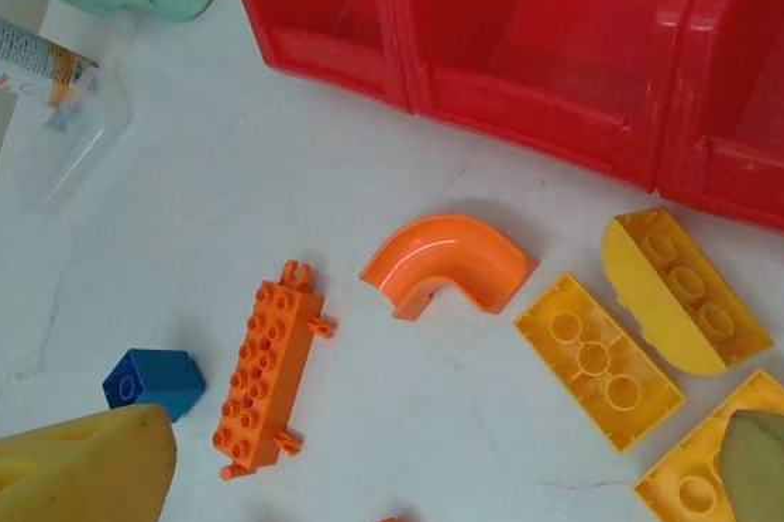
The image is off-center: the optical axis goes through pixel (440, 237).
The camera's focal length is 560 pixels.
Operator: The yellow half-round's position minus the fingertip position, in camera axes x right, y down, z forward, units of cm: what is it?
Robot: [8.7, -1.6, 10.7]
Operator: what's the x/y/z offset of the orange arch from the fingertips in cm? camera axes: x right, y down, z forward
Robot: [0.4, -2.1, 16.5]
